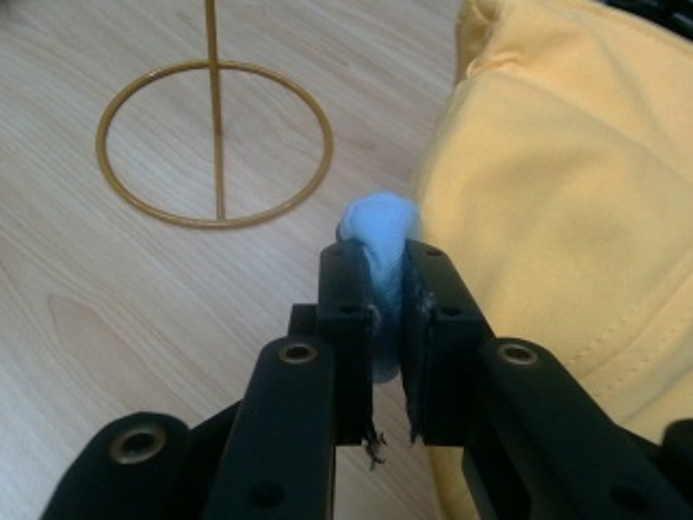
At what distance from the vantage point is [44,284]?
0.837ft

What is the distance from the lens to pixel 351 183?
327 millimetres

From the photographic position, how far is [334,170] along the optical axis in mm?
331

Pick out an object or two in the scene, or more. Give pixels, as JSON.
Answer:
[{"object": "yellow cloth", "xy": [611, 185]}]

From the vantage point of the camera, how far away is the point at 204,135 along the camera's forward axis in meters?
0.329

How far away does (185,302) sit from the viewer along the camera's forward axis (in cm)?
26.3

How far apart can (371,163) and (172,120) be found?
0.146 meters

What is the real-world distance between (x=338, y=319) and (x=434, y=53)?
40.1cm

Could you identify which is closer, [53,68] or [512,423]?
[512,423]

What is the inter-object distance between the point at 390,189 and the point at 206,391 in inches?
7.07

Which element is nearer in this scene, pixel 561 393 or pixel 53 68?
pixel 561 393

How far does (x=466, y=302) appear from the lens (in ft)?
0.269

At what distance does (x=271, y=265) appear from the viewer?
0.932 ft

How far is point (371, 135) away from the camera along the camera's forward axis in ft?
1.162

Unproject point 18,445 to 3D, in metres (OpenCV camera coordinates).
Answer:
(-0.153, 0.086, 0.213)

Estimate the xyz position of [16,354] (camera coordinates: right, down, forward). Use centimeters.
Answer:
(-16.9, 4.8, 23.4)

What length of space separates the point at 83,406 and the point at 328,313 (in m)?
0.204

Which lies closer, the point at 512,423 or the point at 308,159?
the point at 512,423
